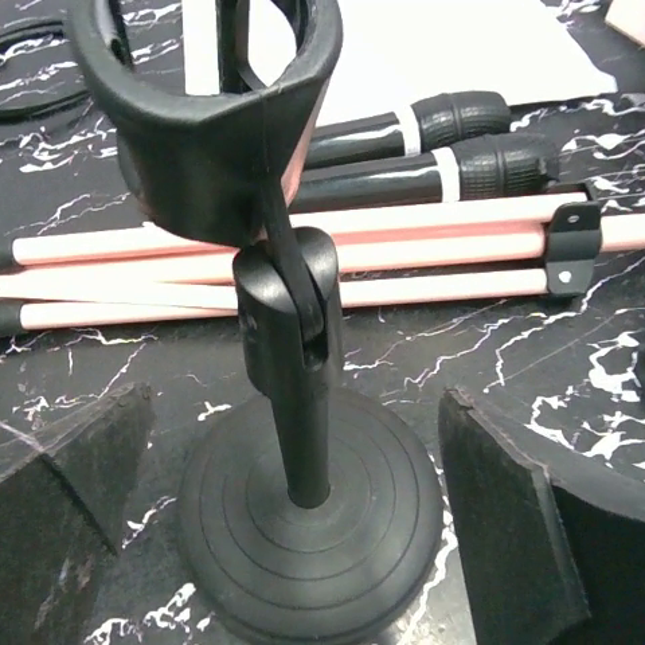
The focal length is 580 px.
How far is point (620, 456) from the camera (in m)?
0.265
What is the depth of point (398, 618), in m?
0.226
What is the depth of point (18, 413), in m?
0.284
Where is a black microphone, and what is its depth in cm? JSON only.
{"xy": [456, 117], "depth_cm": 35.8}
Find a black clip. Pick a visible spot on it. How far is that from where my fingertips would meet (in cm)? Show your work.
Where the fingertips would meet: at (290, 397), depth ~ 14.9 cm
Black clip: at (574, 227), depth ~ 29.3 cm
Ahead = object depth - fingertip depth = 29.3 - 14.9 = 14.4 cm
Right of the fingertips ~ 13.6 cm
Down from the fingertips ~ -6.9 cm
Total distance = sqrt(ahead**2 + right**2 + down**2) = sqrt(14.4**2 + 13.6**2 + (-6.9)**2) = 21.0 cm
